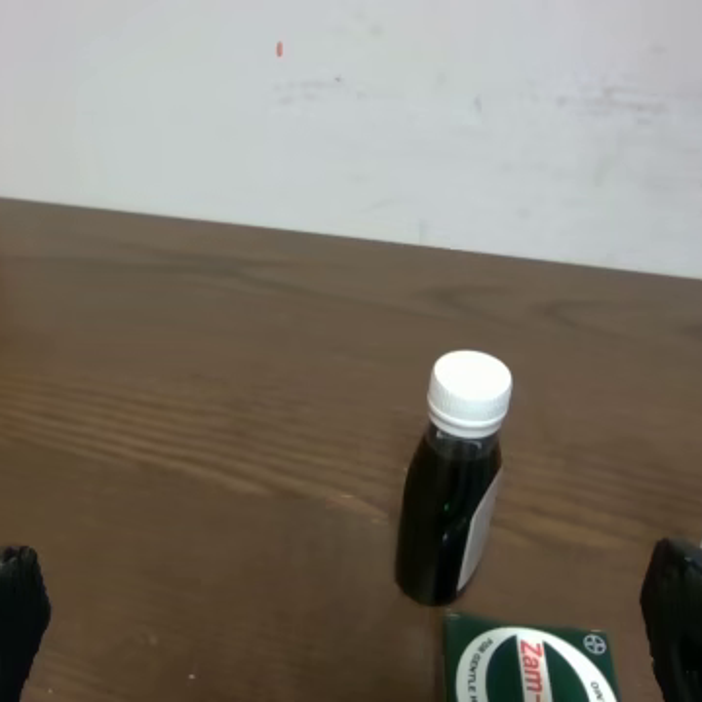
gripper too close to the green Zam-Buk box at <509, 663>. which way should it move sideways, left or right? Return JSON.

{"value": "left"}

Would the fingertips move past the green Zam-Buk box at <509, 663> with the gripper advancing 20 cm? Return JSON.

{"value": true}

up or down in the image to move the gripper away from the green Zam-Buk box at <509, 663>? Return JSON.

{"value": "up"}

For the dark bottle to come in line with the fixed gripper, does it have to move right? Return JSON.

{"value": false}

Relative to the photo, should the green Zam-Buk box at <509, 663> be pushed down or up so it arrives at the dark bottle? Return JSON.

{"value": "up"}

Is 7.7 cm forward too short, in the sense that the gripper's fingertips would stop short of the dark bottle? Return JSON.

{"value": true}

